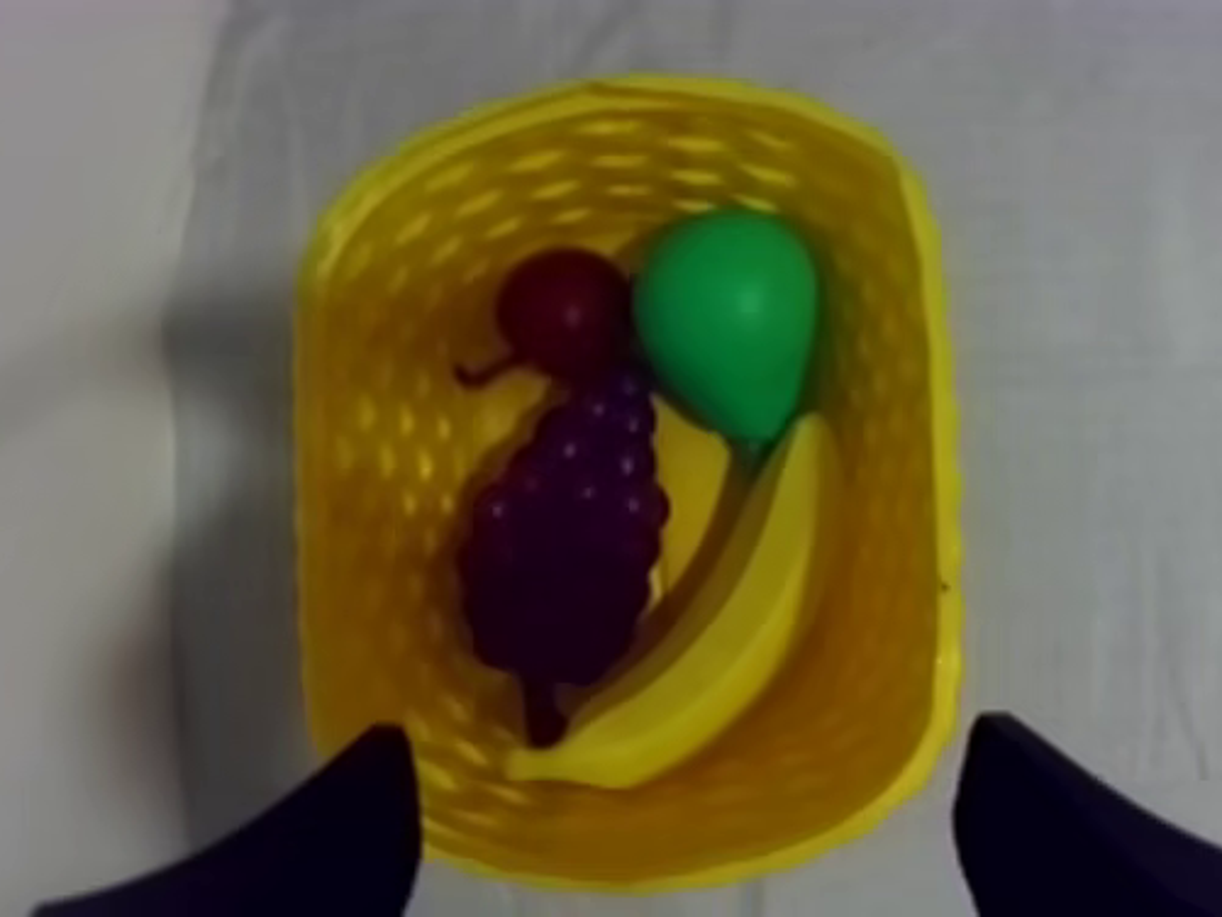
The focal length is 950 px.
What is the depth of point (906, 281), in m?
0.264
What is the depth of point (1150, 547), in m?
0.343
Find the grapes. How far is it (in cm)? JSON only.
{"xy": [567, 549], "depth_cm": 31.6}
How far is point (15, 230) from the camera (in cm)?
28.7
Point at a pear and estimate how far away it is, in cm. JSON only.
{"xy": [730, 318], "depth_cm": 29.7}
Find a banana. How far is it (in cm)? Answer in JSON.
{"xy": [718, 623], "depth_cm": 31.1}
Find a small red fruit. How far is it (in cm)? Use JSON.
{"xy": [562, 313], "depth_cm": 31.4}
